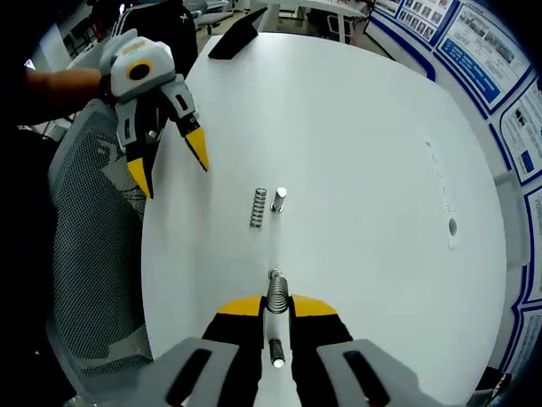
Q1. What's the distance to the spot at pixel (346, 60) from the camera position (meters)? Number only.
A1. 0.416

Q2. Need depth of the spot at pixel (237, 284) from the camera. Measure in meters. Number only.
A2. 0.223

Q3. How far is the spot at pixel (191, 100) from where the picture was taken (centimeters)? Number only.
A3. 17.8

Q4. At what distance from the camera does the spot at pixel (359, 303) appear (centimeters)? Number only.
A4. 21.9

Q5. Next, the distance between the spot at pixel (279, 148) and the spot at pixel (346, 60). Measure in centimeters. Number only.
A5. 43.2

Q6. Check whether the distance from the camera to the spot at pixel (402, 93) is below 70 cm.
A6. yes

